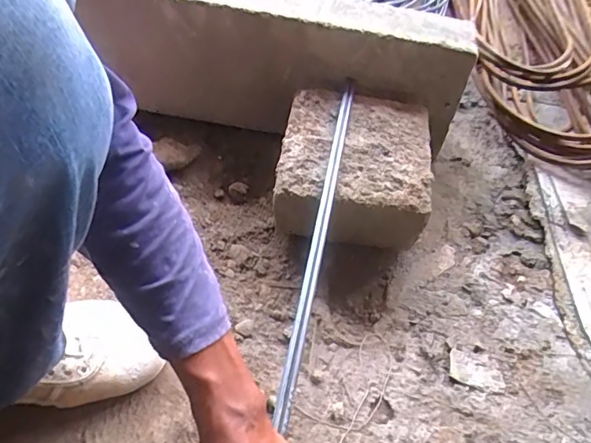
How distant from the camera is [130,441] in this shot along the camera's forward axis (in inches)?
18.73

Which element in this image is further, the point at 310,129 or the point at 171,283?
the point at 310,129

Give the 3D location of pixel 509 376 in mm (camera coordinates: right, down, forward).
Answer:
(253, 183, 552)

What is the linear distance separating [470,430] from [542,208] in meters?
0.359

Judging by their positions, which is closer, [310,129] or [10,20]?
[10,20]

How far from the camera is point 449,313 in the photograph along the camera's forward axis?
2.007 feet

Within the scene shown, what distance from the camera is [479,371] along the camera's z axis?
0.557m

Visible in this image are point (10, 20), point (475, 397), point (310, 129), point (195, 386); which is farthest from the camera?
point (310, 129)

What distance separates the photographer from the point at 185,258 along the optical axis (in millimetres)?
376

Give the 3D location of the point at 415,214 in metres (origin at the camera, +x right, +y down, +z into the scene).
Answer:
(0.149, -0.009, 0.588)

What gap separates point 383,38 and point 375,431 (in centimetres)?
49.4

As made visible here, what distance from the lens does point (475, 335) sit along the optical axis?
1.938 feet

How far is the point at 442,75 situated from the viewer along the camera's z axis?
0.676m

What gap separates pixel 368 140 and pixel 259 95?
17.4 cm

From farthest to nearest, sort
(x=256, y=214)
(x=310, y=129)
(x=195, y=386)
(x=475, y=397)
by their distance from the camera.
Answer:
(x=256, y=214) > (x=310, y=129) > (x=475, y=397) > (x=195, y=386)

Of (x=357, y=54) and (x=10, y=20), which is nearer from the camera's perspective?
(x=10, y=20)

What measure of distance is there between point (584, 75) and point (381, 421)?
1.983ft

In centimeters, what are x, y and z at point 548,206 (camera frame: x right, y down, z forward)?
(38.2, -2.3, 70.1)

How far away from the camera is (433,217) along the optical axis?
703 millimetres

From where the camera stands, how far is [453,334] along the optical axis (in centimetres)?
59.7

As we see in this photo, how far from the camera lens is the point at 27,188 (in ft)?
0.598

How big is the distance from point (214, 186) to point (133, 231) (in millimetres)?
370

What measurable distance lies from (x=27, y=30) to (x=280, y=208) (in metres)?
0.476
